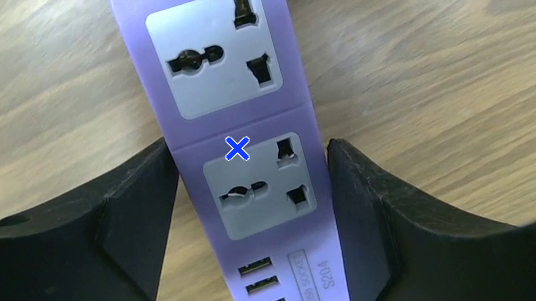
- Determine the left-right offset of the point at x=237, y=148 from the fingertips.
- 4 mm left
